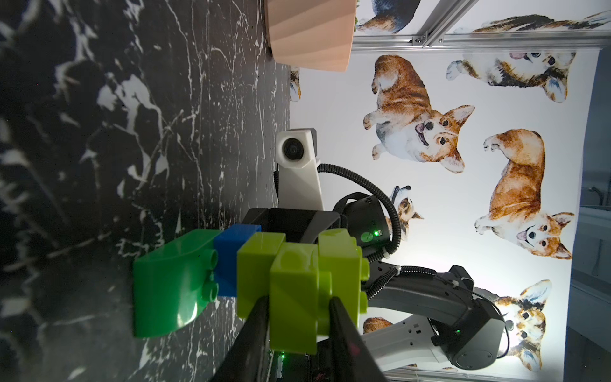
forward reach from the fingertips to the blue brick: 0.032m
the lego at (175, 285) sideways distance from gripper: 0.053m to the left
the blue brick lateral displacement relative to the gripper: 0.035m to the left
